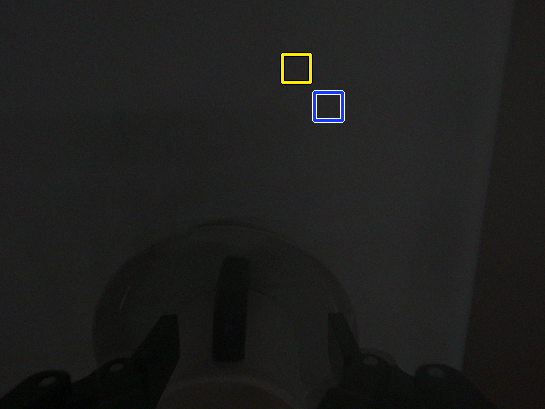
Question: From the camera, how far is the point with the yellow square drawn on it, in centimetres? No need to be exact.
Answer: About 19 cm

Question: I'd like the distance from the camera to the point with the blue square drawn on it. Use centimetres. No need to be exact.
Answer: About 20 cm

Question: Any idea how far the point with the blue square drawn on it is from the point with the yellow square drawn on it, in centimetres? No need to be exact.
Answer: About 3 cm

